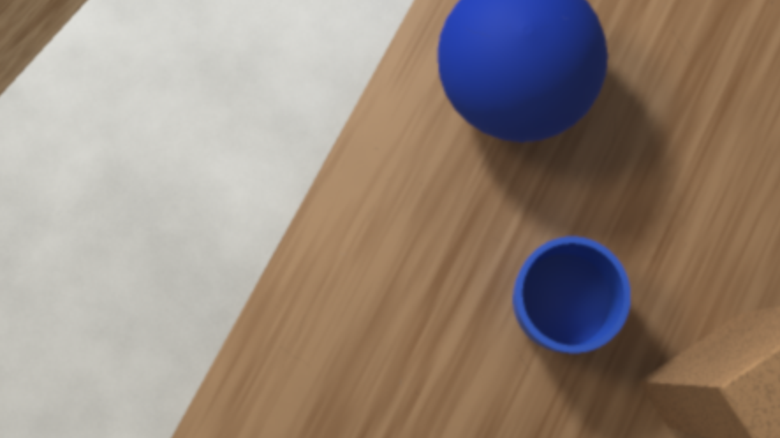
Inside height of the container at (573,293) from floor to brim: 32 mm
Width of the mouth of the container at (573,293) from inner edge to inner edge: 38 mm
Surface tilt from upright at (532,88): 53°
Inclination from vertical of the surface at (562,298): 90°
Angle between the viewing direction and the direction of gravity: 9°
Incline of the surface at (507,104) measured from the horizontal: 51°
